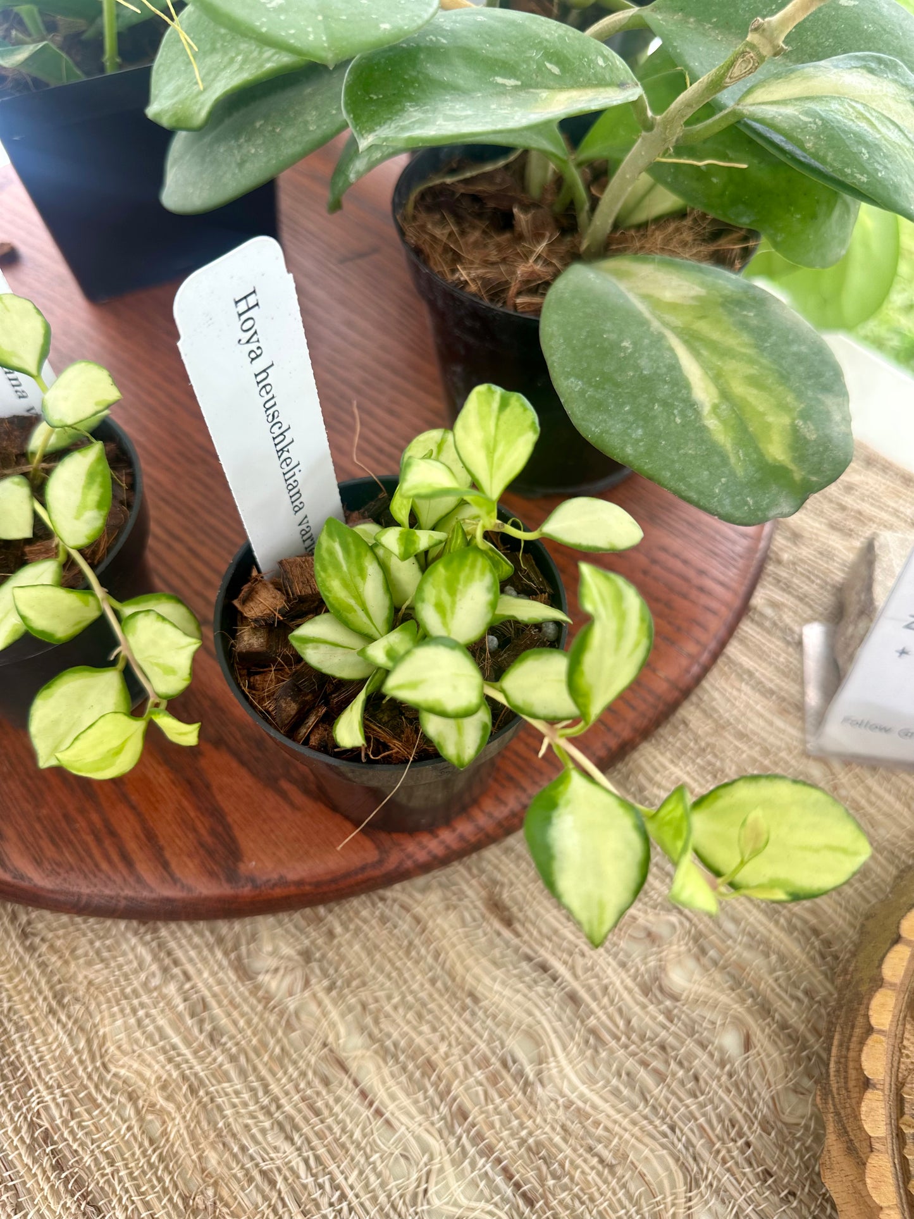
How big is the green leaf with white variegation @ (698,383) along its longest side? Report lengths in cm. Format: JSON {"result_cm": 9}
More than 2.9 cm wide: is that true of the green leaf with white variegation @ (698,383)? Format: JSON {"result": true}
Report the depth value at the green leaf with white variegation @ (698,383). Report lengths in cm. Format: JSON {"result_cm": 30}
